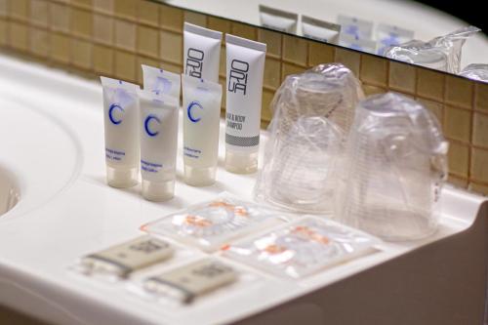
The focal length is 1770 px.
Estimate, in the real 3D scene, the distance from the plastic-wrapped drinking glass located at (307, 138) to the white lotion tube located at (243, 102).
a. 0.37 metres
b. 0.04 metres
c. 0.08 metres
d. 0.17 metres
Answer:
c. 0.08 metres
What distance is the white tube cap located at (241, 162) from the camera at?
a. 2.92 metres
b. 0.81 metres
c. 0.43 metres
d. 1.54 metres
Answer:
d. 1.54 metres
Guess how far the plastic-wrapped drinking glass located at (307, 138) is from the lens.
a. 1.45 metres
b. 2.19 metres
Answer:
a. 1.45 metres
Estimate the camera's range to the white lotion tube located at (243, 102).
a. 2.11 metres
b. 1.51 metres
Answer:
b. 1.51 metres
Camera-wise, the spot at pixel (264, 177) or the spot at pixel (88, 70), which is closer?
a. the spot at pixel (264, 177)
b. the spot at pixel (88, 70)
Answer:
a. the spot at pixel (264, 177)
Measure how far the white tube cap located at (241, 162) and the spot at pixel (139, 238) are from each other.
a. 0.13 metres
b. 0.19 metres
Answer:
b. 0.19 metres
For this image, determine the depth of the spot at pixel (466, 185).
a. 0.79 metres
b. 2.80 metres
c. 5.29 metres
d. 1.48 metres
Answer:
d. 1.48 metres
